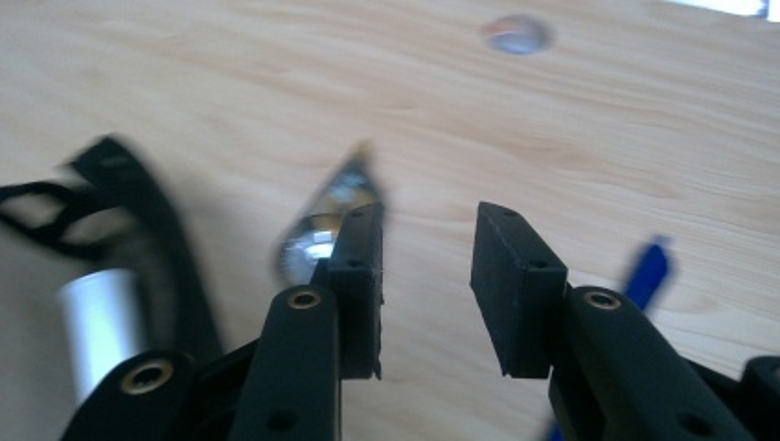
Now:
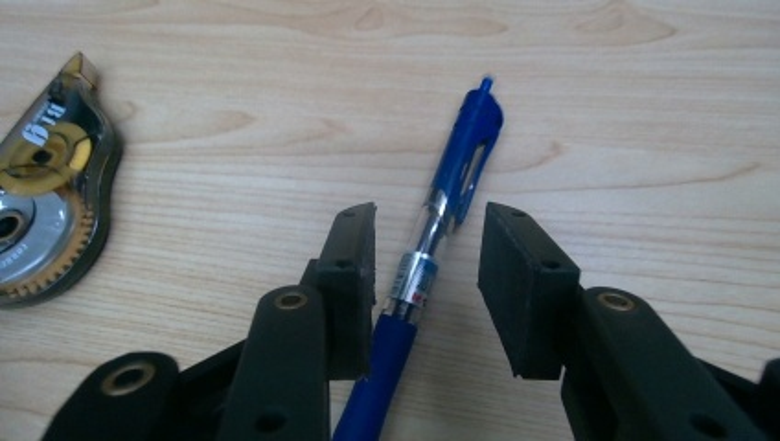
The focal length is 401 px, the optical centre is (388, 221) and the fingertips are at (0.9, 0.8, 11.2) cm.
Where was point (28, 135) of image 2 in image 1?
[332, 193]
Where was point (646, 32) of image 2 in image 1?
out of view
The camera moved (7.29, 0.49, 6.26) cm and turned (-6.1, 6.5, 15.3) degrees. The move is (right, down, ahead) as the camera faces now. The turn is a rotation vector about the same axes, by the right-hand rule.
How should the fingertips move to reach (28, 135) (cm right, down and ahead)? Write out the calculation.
Match in image 1: (332, 193)
Lens distortion: small
Without the rotation = (332, 193) rotated by (6.1, -6.5, -15.3) degrees = (273, 172)
Shift in x = 273 - 28 = 245 px
Pixels from centre = 273 - 388 = -115 px
Depth = (focal length · move right - pixels from centre · move ahead) / shift = (401 · 7.29 - (-115) · 6.26) / 245 = (2923.29 - (-719.9)) / 245 = 3643.19 / 245 = 14.9 cm
Right of the camera ≈ -13.5 cm
Down from the camera ≈ -3.3 cm
Offset = (right, down, depth) - fingertips = (-13.5, -3.3, 14.9) - (0.9, 0.8, 11.2) = (-14.4, -4.1, 3.7) cm
Between the fingers? no
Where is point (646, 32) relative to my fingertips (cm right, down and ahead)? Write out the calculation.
Match in image 1: out of view, so can't triangulate
Estimated depth ≈ 16.2 cm
Right of the camera ≈ 10.6 cm
Down from the camera ≈ -7.8 cm
Offset = (right, down, depth) - fingertips = (10.6, -7.8, 16.2) - (0.9, 0.8, 11.2) = (9.7, -8.6, 5.0) cm
Between the fingers? no
